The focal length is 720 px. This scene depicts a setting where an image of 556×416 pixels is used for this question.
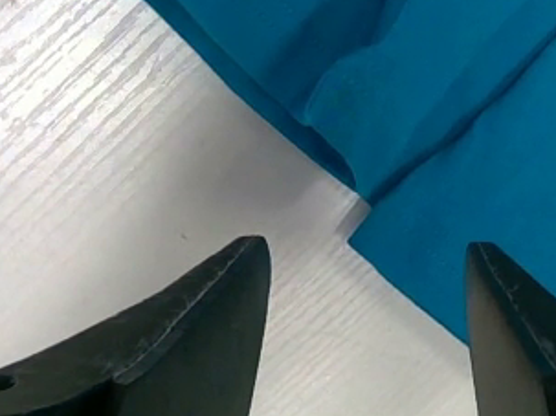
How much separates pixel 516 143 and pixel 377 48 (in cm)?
6.1

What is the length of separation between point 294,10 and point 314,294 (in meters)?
0.089

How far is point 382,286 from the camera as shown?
23.2 cm

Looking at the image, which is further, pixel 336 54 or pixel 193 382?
pixel 336 54

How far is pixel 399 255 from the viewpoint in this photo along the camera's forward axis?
222mm

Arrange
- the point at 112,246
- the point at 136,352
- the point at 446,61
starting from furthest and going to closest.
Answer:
1. the point at 112,246
2. the point at 446,61
3. the point at 136,352

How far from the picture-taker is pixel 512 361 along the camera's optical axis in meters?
0.090

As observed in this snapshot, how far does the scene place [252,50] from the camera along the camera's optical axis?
7.91 inches

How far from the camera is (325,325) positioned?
23.3 cm

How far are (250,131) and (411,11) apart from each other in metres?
0.060

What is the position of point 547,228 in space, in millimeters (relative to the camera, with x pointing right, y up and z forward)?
(86, -7, 221)

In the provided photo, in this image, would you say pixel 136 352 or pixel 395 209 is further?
pixel 395 209

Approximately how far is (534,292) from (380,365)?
13.7 centimetres

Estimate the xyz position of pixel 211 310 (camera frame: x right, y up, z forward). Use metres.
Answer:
(-0.009, -0.015, 0.109)

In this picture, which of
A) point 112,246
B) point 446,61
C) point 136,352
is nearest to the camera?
point 136,352

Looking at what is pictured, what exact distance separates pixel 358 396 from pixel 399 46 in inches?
4.65

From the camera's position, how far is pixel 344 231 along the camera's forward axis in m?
0.226

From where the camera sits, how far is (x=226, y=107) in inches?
8.45

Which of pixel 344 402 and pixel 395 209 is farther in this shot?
pixel 344 402

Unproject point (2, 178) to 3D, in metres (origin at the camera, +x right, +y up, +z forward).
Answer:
(-0.077, 0.009, 0.216)

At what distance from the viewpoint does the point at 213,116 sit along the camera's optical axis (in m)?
0.215

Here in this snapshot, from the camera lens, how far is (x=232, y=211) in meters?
0.222
